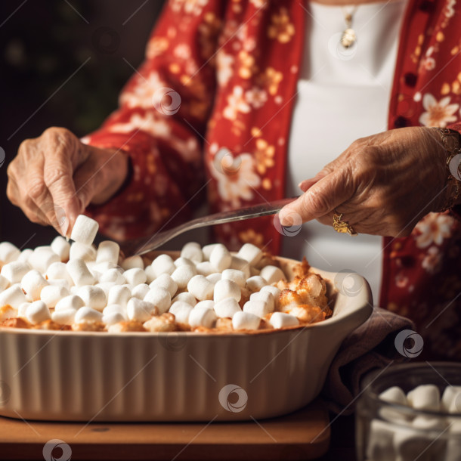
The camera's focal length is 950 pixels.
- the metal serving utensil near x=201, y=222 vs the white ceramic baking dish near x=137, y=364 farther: the metal serving utensil
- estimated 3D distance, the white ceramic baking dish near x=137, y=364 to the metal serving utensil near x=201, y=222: 8 in
